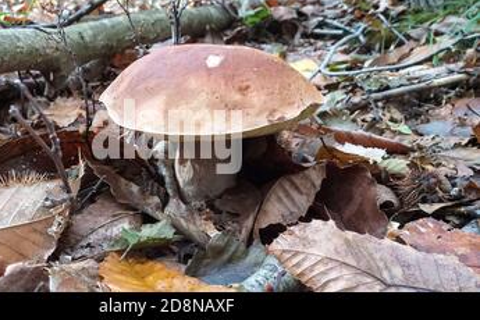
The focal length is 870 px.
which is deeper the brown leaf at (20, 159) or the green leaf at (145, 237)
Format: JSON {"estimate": "brown leaf"}
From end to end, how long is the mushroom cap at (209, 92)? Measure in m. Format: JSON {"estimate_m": 0.125}
